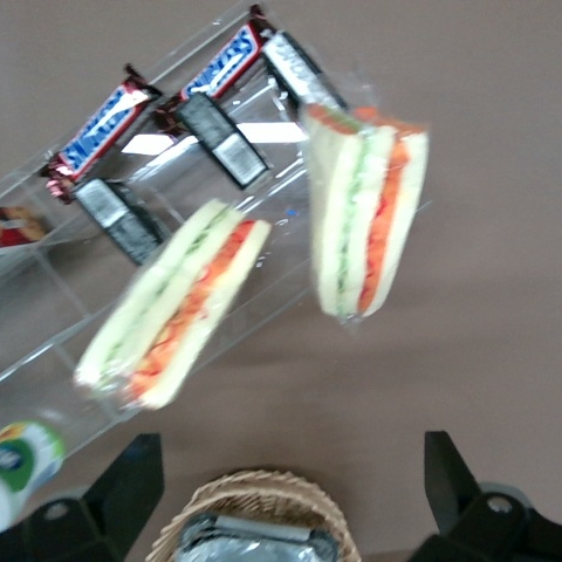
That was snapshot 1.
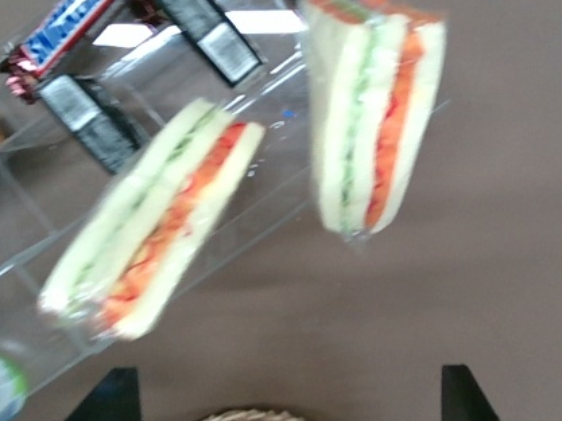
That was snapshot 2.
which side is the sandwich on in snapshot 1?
left
